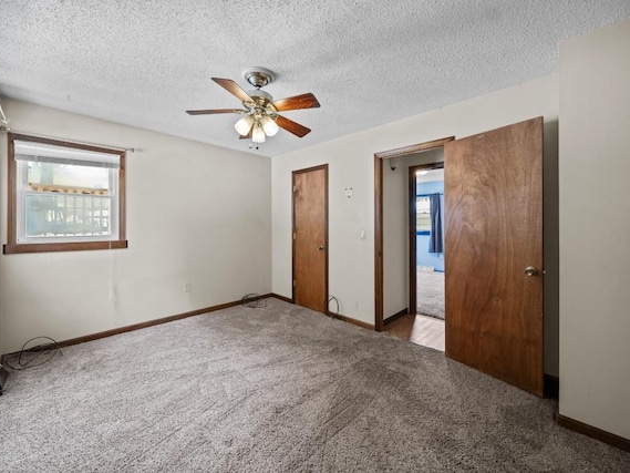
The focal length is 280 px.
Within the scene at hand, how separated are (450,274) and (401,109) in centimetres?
167

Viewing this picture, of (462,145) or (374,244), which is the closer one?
(462,145)

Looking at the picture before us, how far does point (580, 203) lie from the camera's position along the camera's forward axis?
1.72m

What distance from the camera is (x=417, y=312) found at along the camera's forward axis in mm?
4011

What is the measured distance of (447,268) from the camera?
260 centimetres

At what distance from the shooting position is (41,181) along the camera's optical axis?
2.62m

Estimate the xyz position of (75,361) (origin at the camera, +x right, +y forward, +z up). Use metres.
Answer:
(-2.17, 2.39, -1.13)

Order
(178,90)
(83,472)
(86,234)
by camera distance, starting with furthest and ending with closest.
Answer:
(86,234) > (178,90) > (83,472)

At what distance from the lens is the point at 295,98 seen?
1.87m

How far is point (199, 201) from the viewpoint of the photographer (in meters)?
3.70

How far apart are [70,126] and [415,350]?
13.6 feet

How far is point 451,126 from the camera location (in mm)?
2711

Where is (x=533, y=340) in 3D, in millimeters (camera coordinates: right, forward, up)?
(1587, 2099, -762)

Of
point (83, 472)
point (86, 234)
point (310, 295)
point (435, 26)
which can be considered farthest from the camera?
point (310, 295)

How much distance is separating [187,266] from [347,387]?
8.41 ft

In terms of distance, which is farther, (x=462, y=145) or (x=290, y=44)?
(x=462, y=145)

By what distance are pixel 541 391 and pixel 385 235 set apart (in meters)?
1.95

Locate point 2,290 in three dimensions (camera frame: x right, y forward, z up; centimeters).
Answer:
(-283, 235, -49)

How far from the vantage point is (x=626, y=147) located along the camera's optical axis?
1.59 meters

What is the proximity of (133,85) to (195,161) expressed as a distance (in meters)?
1.47

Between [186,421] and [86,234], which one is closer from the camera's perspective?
[186,421]

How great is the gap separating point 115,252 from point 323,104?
9.09ft

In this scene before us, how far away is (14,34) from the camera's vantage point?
1598 millimetres
